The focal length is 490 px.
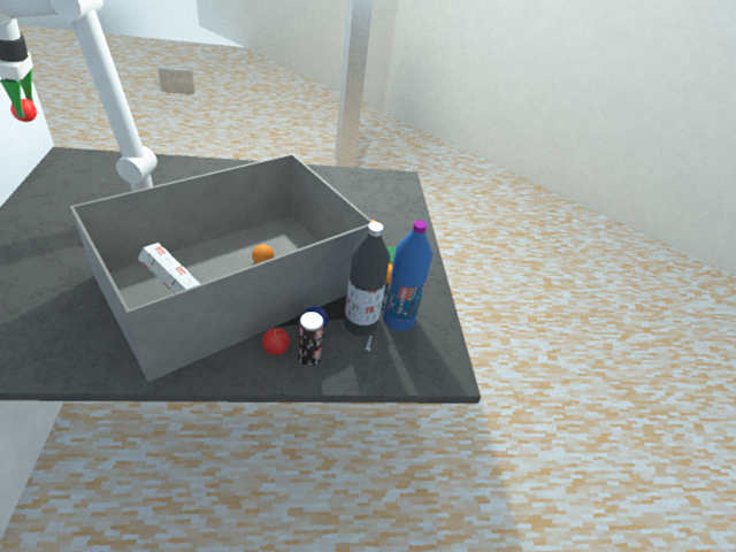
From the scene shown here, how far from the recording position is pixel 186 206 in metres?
1.323

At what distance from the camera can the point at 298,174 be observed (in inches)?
57.05

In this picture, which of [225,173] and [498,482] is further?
[498,482]

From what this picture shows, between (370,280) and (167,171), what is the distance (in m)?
0.992

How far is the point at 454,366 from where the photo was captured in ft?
3.925

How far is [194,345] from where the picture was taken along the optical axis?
1086 millimetres

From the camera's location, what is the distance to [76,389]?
1031 millimetres

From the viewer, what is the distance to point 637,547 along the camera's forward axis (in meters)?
1.725

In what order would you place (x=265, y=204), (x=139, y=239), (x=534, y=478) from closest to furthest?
1. (x=139, y=239)
2. (x=265, y=204)
3. (x=534, y=478)

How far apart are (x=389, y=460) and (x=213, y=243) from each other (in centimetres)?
105.9

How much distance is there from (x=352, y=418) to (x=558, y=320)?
1.260 meters

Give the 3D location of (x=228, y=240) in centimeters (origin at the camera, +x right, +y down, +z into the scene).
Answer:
(-41.7, -10.5, 144.8)

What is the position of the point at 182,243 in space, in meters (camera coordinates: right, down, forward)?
(-0.530, -0.094, 1.385)

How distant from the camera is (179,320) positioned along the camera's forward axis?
1.013 meters

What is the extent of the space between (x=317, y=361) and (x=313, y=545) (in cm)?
83.4

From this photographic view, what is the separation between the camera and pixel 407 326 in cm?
125.6

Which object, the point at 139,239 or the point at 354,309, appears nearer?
the point at 354,309
